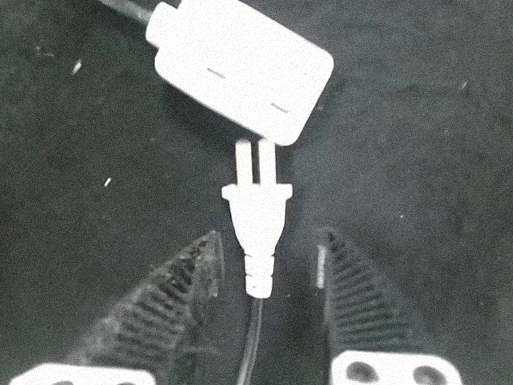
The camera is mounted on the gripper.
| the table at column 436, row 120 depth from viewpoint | 141 mm |
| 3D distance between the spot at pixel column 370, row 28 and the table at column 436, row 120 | 39 mm |
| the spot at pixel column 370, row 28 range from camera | 135 mm |
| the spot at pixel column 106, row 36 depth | 130 mm |
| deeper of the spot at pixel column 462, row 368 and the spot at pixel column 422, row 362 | the spot at pixel column 462, row 368 |
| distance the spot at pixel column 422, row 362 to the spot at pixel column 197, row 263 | 61 mm |
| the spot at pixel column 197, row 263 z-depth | 111 mm |
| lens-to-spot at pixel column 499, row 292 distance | 153 mm |
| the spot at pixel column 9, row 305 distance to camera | 141 mm |
